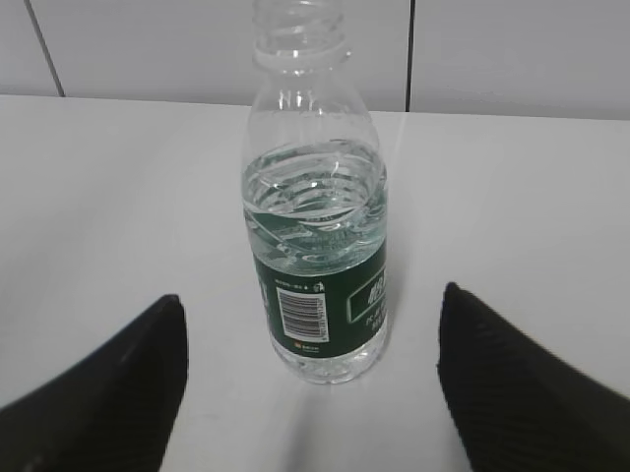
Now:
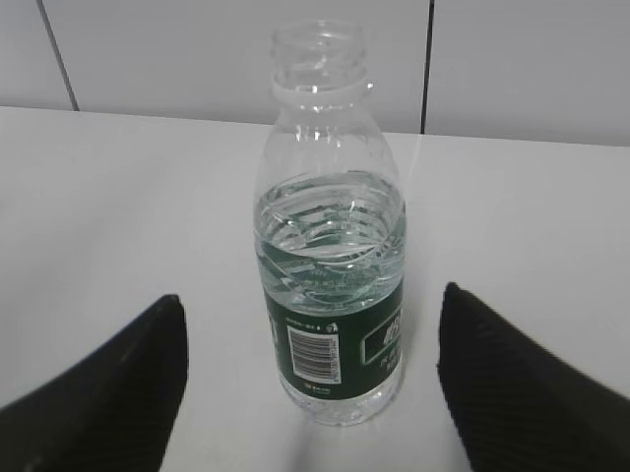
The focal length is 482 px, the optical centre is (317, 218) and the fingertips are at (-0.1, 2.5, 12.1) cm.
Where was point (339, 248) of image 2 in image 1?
[324, 211]
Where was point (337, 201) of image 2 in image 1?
[321, 169]
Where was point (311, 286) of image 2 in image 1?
[299, 249]
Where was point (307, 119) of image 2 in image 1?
[289, 84]
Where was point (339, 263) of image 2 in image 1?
[322, 223]
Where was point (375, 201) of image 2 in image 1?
[358, 168]
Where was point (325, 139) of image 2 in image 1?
[307, 105]
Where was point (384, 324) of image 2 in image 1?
[368, 284]
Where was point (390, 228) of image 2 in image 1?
[370, 191]
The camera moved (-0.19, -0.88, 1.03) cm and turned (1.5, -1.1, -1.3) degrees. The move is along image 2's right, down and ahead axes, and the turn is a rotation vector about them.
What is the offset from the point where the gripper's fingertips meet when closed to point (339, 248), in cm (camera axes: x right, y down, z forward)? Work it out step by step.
In image 1: (324, 211)
Lens distortion: small
With the camera's turn undone = (324, 211) rotated by (-1.5, 1.1, 1.3) degrees = (333, 224)
Shift in y = 224 - 248 = -24 px
Pixels from centre = 224 - 218 = 6 px
Depth = (focal length · move down - pixels from centre · move ahead) / shift = (482 · (-0.88) - 6 · 1.03) / (-24) = (-424.16 - 6.18) / (-24) = -430.34 / (-24) = 17.9 cm
Right of the camera = (x - centre x) · depth / focal length = (339 - 317) · 17.9 / 482 = 0.8 cm
Down from the camera = (y - centre y) · depth / focal length = (248 - 218) · 17.9 / 482 = 1.1 cm
From the fingertips = (right, down, depth) - fingertips = (0.8, 1.1, 17.9) - (-0.1, 2.5, 12.1) = (0.9, -1.4, 5.8) cm
Between the fingers? no
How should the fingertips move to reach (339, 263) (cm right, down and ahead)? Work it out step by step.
In image 1: (322, 223)
Lens distortion: small
With the camera's turn undone = (322, 223) rotated by (-1.5, 1.1, 1.3) degrees = (331, 236)
Shift in y = 236 - 263 = -27 px
Pixels from centre = 236 - 218 = 18 px
Depth = (focal length · move down - pixels from centre · move ahead) / shift = (482 · (-0.88) - 18 · 1.03) / (-27) = (-424.16 - 18.54) / (-27) = -442.7 / (-27) = 16.4 cm
Right of the camera = (x - centre x) · depth / focal length = (339 - 317) · 16.4 / 482 = 0.7 cm
Down from the camera = (y - centre y) · depth / focal length = (263 - 218) · 16.4 / 482 = 1.5 cm
From the fingertips = (right, down, depth) - fingertips = (0.7, 1.5, 16.4) - (-0.1, 2.5, 12.1) = (0.8, -1.0, 4.3) cm
Between the fingers? no
